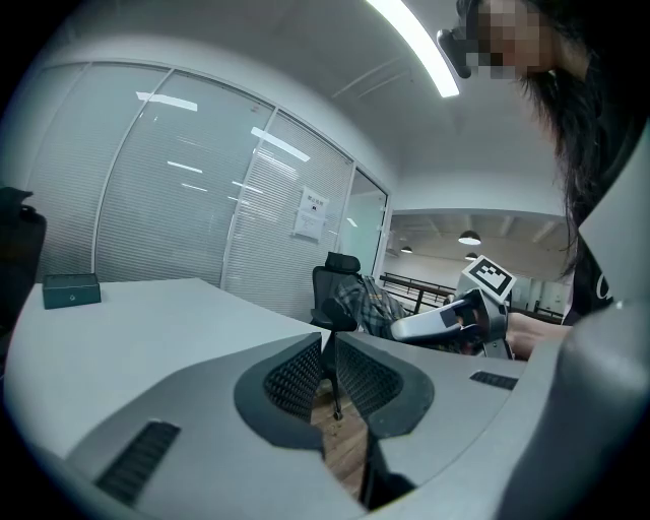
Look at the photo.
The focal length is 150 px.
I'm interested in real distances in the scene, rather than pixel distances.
I'd like to know the distance between the point at (382, 164) and the point at (218, 290).
The distance is about 2.61 m.
Could you check if the point at (218, 290) is closer to the camera than 0.4 m? True or false?
false
What's the 3D distance the point at (324, 230) to the point at (201, 278)?
Around 1.22 m, point to point.
